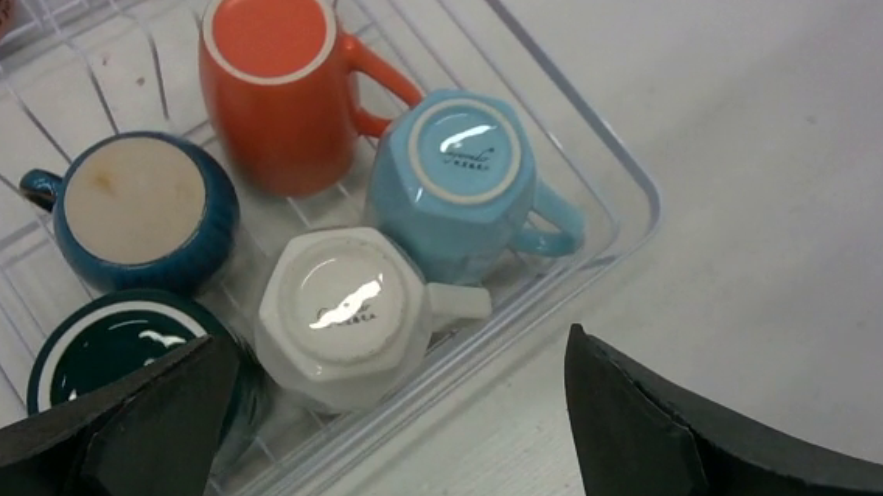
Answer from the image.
Printed on a clear overhead transparency and flipped over, which side of the light blue cup at [454, 190] would the green cup at [126, 330] show up on, left or right?
Answer: right
Scanning the image from right to left, is the green cup at [126, 330] passed before the light blue cup at [454, 190]?
Answer: no
